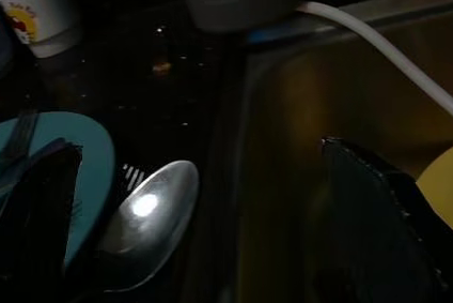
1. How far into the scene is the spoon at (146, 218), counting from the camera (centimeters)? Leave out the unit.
18.8
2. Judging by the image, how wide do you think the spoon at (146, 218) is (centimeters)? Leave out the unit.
3.2
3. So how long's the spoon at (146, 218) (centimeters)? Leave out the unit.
6.3
